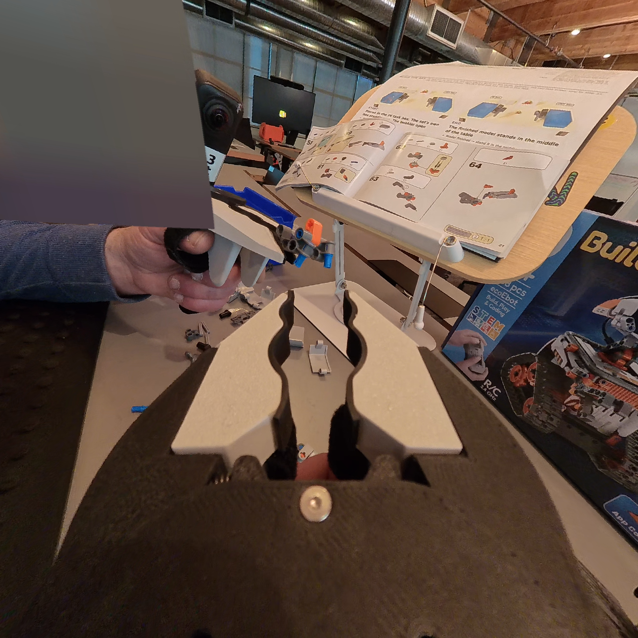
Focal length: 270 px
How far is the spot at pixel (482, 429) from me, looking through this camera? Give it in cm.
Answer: 6.7cm
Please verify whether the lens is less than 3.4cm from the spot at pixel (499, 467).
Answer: No
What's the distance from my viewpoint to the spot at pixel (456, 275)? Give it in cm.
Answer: 252.3cm
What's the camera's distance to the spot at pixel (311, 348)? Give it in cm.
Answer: 34.9cm
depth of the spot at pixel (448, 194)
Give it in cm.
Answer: 29.5cm
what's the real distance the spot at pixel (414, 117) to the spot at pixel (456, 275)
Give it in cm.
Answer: 246.2cm
